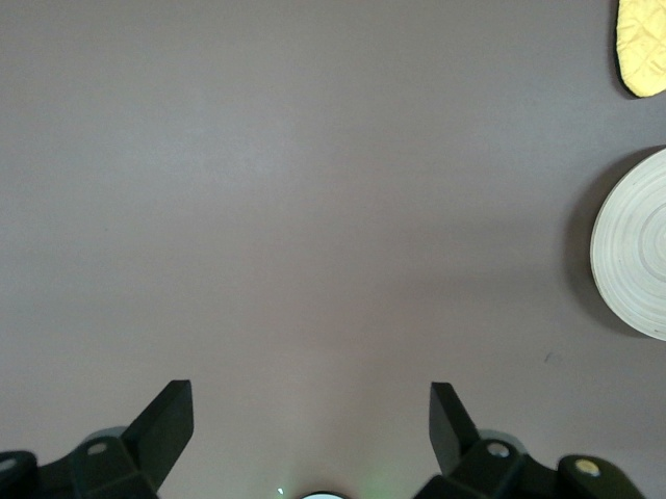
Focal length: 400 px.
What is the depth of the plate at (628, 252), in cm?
60.3
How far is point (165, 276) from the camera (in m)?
0.658
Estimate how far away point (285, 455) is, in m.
0.709
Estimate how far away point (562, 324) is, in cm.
65.1
